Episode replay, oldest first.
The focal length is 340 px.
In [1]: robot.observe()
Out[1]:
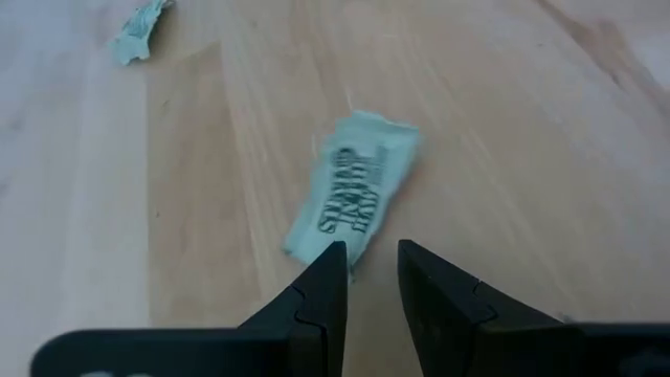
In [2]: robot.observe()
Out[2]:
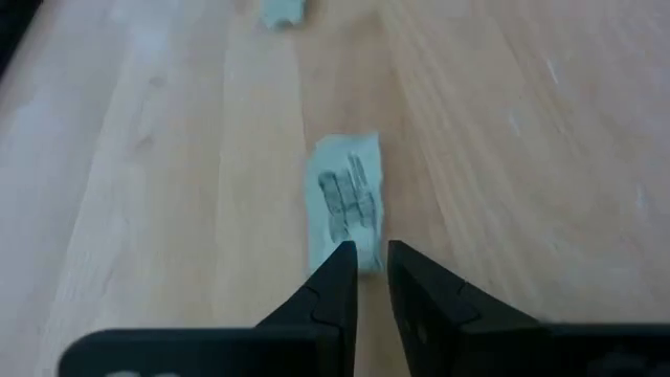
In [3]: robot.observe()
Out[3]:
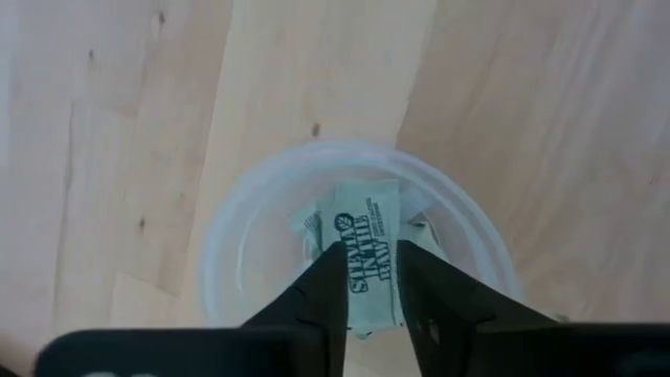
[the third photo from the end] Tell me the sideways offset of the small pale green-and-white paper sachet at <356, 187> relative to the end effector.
left: 0.004 meters
